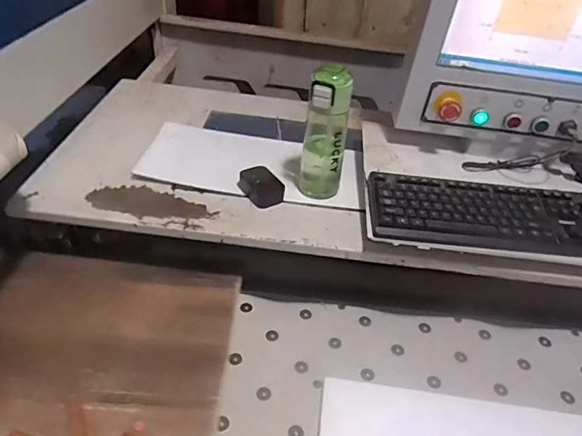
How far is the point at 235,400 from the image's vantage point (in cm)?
63.9

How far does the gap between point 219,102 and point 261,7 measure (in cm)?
75.2

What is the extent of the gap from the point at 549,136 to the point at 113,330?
31.98 inches

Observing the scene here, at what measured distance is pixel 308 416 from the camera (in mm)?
632

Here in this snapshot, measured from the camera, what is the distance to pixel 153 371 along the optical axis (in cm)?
65.7

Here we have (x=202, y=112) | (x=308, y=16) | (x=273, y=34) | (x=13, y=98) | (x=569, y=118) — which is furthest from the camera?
(x=308, y=16)

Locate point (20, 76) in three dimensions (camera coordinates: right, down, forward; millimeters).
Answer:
(-429, -224, 731)

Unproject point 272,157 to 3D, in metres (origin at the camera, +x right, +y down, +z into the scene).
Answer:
(-0.035, -0.113, 0.861)

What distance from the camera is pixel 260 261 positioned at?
1.005 m

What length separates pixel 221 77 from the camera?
4.611 feet

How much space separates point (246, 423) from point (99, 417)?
18.9cm

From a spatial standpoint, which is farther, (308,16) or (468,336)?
(308,16)

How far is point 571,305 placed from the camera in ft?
3.549

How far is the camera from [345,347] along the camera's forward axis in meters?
0.719

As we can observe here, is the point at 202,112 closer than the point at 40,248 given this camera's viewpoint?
No

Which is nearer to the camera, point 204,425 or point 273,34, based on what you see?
point 204,425

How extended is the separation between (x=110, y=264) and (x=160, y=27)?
82.4 cm

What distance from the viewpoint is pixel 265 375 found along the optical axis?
2.205 ft

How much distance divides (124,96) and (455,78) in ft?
2.274

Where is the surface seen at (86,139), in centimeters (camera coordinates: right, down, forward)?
(-39.2, -15.2, 88.5)

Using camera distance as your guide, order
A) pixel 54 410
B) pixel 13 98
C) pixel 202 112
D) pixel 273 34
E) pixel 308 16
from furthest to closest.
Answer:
pixel 308 16
pixel 273 34
pixel 202 112
pixel 13 98
pixel 54 410

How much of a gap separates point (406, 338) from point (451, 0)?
53.0 cm

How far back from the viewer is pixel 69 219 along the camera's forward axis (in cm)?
72.5
